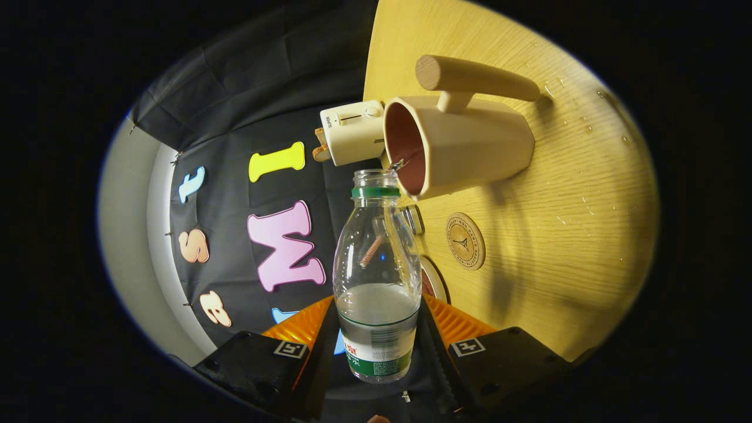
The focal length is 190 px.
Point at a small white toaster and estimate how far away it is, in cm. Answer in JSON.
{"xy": [352, 131], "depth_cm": 39.7}
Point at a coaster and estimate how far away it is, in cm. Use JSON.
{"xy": [465, 241], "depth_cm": 26.1}
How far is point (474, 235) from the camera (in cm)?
23.6
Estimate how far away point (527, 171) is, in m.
0.13
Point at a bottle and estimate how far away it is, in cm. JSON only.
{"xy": [376, 276], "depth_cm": 10.4}
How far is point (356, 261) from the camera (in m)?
0.11
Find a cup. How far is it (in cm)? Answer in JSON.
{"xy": [458, 146], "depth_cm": 9.2}
